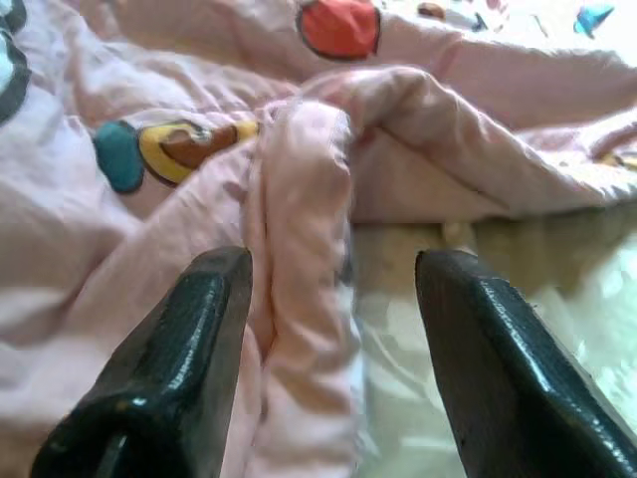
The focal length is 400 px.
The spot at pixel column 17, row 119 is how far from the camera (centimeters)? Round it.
19 centimeters
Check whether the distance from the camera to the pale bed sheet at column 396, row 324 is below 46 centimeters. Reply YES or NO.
YES
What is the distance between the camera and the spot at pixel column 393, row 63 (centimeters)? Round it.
30 centimeters
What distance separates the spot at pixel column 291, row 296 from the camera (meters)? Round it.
0.19 meters
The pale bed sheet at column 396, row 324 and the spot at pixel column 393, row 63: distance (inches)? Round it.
8 inches
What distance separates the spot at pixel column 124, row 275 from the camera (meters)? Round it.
0.19 meters
